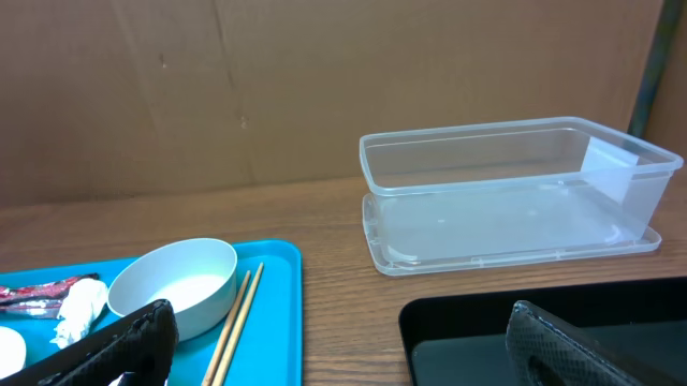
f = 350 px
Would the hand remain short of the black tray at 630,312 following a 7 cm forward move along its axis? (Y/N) Y
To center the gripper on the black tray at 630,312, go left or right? Right
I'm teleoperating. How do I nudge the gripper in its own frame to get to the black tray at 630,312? Right 24.8 cm / down 14.6 cm / forward 15.6 cm
